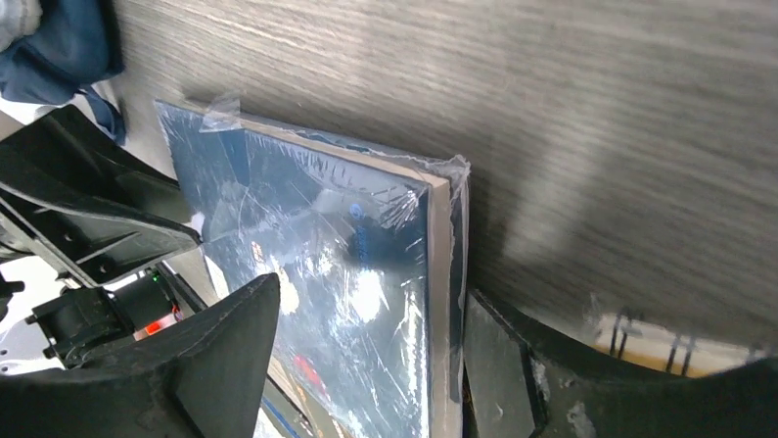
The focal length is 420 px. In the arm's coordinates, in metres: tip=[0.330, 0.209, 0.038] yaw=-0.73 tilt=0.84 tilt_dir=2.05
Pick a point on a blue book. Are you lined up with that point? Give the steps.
Blue book: at (329, 294)
Spot straight below the gripper: (365, 284)
Error right in the image ≈ -0.019 m
Error up in the image ≈ -0.016 m
Image right, in the arm's axes = (cos(yaw), sin(yaw)) = (cos(-0.73), sin(-0.73)) = (0.745, -0.667)
Image up, in the arm's axes = (-sin(yaw), cos(yaw)) = (0.667, 0.745)
Move = error right * image right + error up * image up = -0.019 * (0.745, -0.667) + (-0.016) * (0.667, 0.745) = (-0.025, 0.001) m
New position = tip + move = (0.330, 0.209) + (-0.025, 0.001) = (0.305, 0.210) m
Distance to move = sqrt((-0.025)^2 + 0.001^2) = 0.025 m
Lined up (within 0.02 m)? 0.025 >= 0.02, so no
